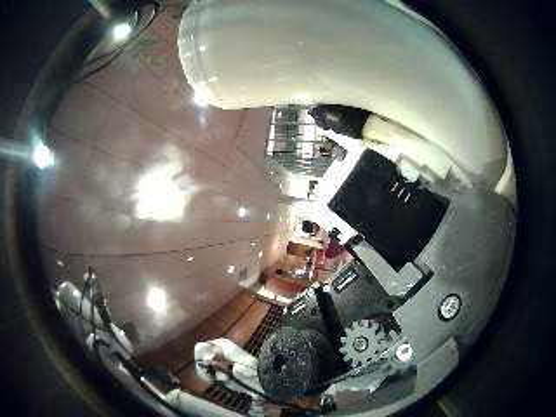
farther item, pixel (237, 249) vs pixel (195, 278): Pixel (237, 249).
estimated depth of pixel (216, 131): 2.30 metres.
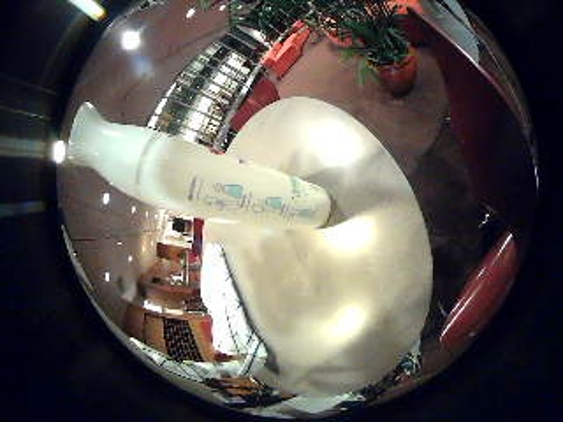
farther item, pixel (324, 155) vs pixel (212, 278): Pixel (212, 278).
estimated depth of pixel (254, 122): 0.44 metres.
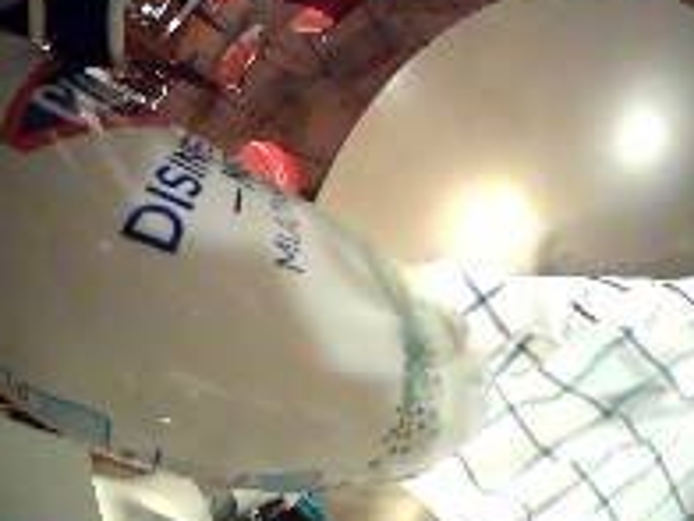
farther item, pixel (320, 26) vs pixel (207, 62): Pixel (207, 62).
estimated depth of pixel (603, 267): 0.15 metres.
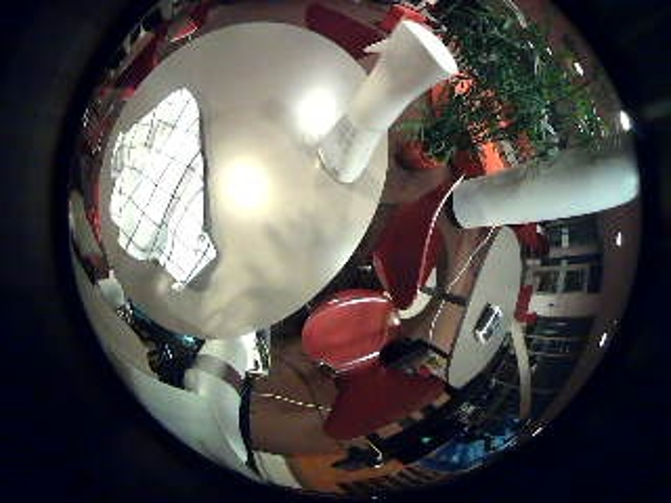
farther item, pixel (365, 227) vs pixel (412, 105): Pixel (412, 105).
estimated depth of pixel (286, 237): 0.26 metres.
